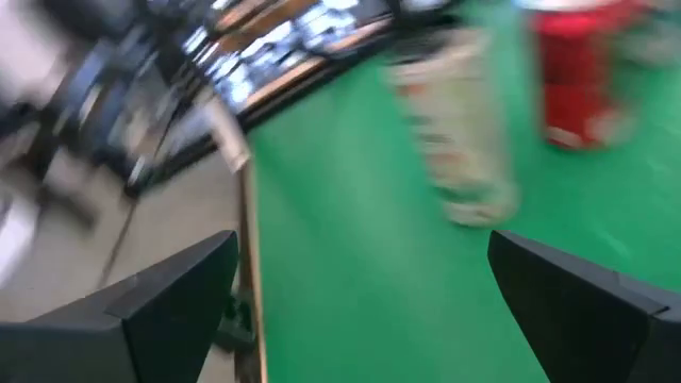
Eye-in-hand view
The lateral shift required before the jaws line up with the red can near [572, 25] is 14.6 centimetres to the right.
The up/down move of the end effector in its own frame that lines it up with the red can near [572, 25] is 8.0 centimetres up.
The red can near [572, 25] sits 23.0 centimetres from the camera.
